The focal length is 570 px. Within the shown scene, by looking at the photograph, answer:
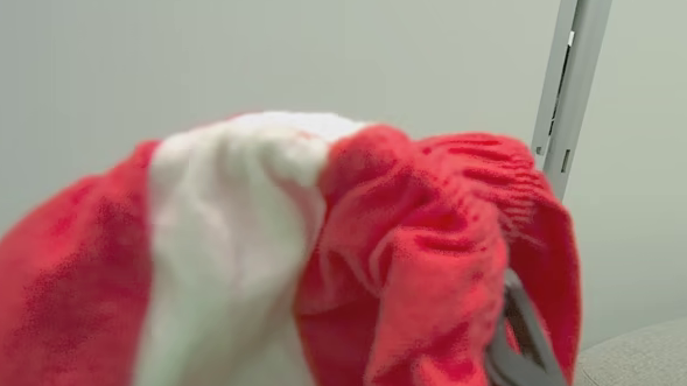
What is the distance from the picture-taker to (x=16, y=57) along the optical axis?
524mm

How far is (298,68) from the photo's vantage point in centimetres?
61.3

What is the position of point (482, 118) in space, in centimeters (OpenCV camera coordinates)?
(17.6, -9.6, 71.7)

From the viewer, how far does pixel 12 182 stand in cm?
55.0

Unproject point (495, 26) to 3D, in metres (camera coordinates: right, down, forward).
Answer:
(0.183, -0.201, 0.686)

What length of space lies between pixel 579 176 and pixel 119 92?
603mm

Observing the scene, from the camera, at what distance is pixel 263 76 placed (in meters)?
0.603

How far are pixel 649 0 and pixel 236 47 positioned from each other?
1.859 ft

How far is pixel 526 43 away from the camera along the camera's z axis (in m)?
0.710

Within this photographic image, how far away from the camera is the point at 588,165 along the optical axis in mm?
812

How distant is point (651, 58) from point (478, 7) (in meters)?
0.316

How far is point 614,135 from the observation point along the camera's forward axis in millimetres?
811

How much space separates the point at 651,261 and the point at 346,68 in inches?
26.48

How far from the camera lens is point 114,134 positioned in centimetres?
56.9

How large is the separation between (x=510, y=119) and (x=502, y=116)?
0.57 inches

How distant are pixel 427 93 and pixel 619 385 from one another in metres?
0.388

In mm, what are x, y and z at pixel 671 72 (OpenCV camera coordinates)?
(497, -188, 816)

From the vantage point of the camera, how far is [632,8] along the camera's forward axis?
2.470 ft
